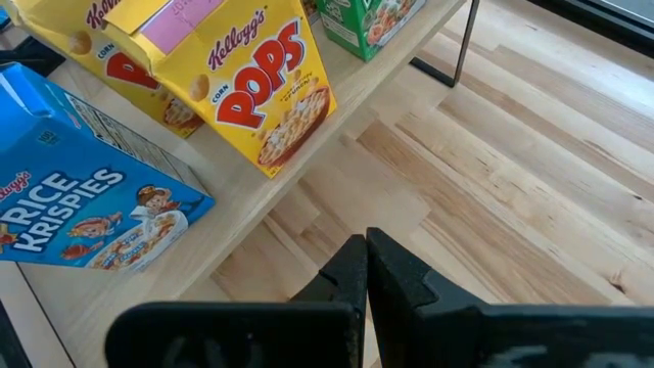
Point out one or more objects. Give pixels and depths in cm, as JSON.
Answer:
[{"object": "green box", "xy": [364, 24], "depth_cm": 21.5}]

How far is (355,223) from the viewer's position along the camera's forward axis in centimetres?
36.5

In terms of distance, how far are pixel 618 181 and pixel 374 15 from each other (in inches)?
11.74

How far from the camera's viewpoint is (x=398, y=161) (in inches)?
14.88

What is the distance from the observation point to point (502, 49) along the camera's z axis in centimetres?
39.6

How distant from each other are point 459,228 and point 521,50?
23.0cm

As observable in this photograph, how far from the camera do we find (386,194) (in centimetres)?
36.8

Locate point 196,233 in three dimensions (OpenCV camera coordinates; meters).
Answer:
(-0.096, 0.035, 0.232)

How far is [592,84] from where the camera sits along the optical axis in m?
0.361

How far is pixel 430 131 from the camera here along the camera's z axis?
0.381 metres

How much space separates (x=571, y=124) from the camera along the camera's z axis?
1.155 feet

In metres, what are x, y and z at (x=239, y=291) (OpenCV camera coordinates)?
(-0.103, 0.119, 0.365)

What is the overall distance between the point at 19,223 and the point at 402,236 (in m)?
0.297

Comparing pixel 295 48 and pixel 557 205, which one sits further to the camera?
pixel 557 205

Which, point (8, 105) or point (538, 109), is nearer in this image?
point (8, 105)

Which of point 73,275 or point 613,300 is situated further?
point 613,300

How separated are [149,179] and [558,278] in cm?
35.1

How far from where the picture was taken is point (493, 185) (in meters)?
0.348
